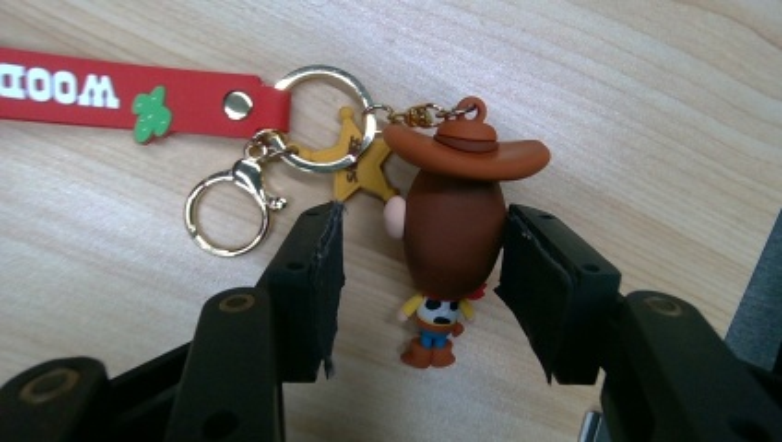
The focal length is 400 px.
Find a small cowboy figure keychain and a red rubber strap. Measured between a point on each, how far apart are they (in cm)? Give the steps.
Small cowboy figure keychain: at (447, 223), depth ~ 8.8 cm
Red rubber strap: at (58, 89), depth ~ 10.1 cm
Offset in the image plane ~ 10.3 cm
Depth offset = 10.1 - 8.8 = 1.3 cm
Distance = sqrt(offset in the image plane**2 + depth offset**2) = sqrt(10.3**2 + 1.3**2) = 10.4 cm
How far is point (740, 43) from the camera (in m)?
0.13
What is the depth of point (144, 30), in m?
0.11
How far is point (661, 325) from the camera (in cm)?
6.2
